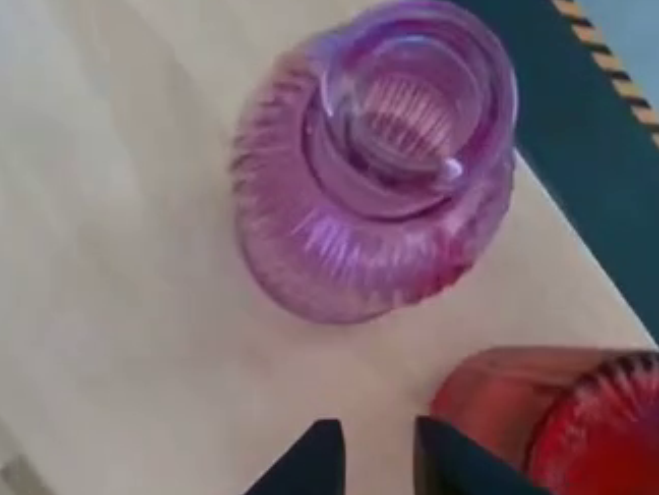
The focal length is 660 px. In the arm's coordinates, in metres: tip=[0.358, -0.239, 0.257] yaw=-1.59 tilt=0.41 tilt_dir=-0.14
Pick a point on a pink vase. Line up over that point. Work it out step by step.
Pink vase: at (375, 131)
Where the gripper would land: (330, 404)
Offset right in the image ≈ -0.003 m
Offset up in the image ≈ 0.049 m
Image right, in the arm's axes = (cos(yaw), sin(yaw)) = (cos(-1.59), sin(-1.59)) = (-0.019, -1.000)
Image up, in the arm's axes = (-sin(yaw), cos(yaw)) = (1.000, -0.019)
Move = offset right · image right + offset up · image up = -0.003 · (-0.019, -1.000) + 0.049 · (1.000, -0.019) = (0.049, 0.002) m
New position = tip + move = (0.358, -0.239) + (0.049, 0.002) = (0.407, -0.237) m
Distance to move = √(0.049² + 0.002²) = 0.049 m
Lined up to begin with (within 0.02 m)? 0.049 ≥ 0.02, so no
